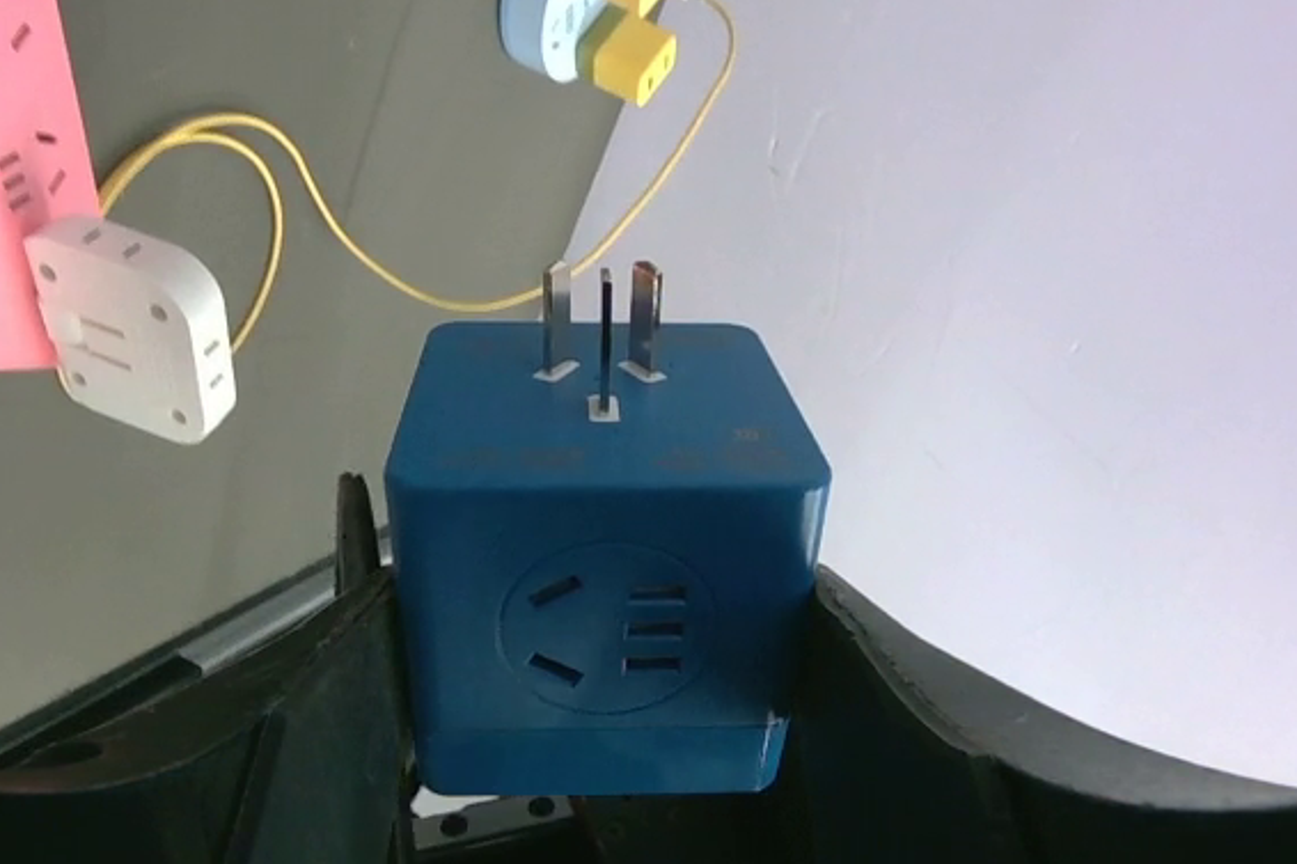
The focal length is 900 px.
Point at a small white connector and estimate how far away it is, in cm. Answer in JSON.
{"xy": [134, 315], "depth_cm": 25.4}
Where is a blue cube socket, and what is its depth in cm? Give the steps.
Location: (608, 578)
Opposite edges: (395, 559), (814, 559)
Size in the image = 814 - 395 = 419 px
Actual size ~ 5.6 cm
Depth = focal length * actual size / size in the image = 900 * 5.6 / 419 = 12.0 cm
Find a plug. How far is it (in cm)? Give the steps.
Location: (626, 53)
Opposite edges: (584, 34), (666, 75)
Size in the image = sqrt((666 - 584)**2 + (75 - 34)**2) = 92 px
Actual size ~ 5.3 cm
Depth = focal length * actual size / size in the image = 900 * 5.3 / 92 = 51.8 cm
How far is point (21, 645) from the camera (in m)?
0.390
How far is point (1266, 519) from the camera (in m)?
0.667
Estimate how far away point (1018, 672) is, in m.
0.760
